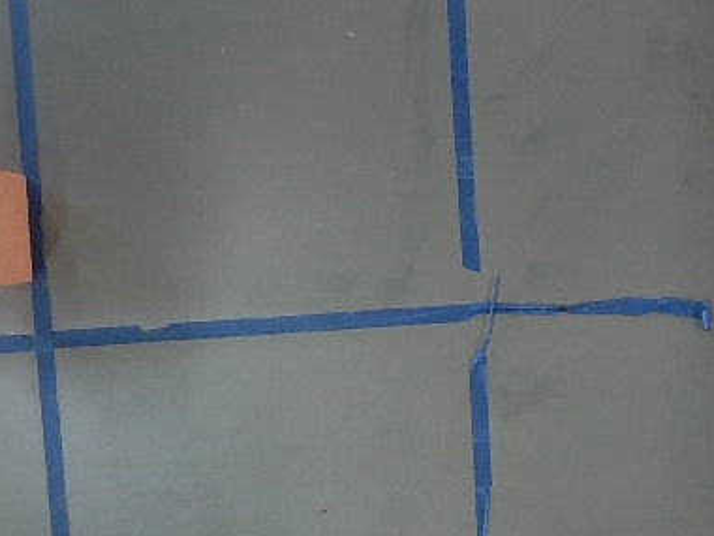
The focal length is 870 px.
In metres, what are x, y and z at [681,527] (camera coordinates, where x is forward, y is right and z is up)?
(0.488, 0.187, -0.150)

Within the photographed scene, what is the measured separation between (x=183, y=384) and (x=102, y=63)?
184 mm

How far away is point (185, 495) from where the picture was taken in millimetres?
500

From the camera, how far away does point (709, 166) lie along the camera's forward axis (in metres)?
0.48

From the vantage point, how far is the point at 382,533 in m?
0.50

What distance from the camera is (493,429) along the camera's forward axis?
0.49 m

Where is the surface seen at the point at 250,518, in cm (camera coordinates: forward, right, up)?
(49.9, -6.1, -14.3)

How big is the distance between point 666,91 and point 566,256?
10.7cm

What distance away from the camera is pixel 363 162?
491 mm

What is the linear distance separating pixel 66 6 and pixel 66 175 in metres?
0.09

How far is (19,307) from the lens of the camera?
50.2 cm

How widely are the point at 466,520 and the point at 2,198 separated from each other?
308mm

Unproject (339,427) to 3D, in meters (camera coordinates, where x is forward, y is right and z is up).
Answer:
(0.495, -0.010, -0.091)

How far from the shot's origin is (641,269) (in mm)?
486

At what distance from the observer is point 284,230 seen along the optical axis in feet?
1.62

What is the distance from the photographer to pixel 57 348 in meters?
0.50

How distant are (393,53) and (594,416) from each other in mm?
234
